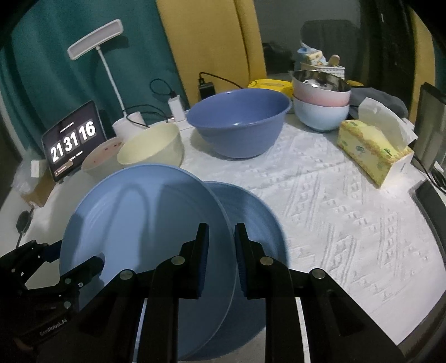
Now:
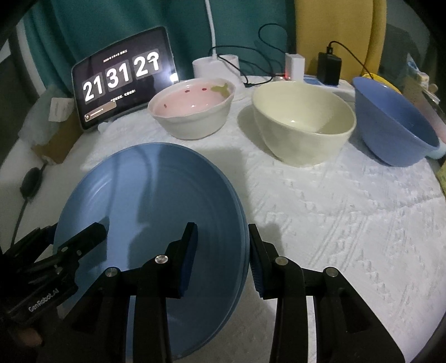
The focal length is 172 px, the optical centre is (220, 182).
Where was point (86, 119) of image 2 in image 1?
[56, 174]
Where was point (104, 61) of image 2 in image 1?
[61, 132]
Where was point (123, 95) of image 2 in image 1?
[75, 156]
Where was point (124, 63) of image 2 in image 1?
[73, 132]
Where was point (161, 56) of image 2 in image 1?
[94, 124]
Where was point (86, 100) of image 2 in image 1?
[54, 160]
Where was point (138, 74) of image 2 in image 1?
[82, 139]
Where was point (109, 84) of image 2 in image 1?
[66, 148]
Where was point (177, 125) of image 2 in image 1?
[93, 173]
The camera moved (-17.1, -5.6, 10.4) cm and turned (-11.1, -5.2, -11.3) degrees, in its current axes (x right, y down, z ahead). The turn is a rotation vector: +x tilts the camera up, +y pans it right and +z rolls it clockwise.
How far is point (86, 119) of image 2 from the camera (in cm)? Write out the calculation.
In image 1: (56, 174)
Lens distortion: too large to triangulate
Depth by eye ≈ 28.1 cm
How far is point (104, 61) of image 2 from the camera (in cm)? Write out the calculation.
In image 1: (61, 132)
Lens distortion: too large to triangulate
Depth by eye ≈ 24.0 cm
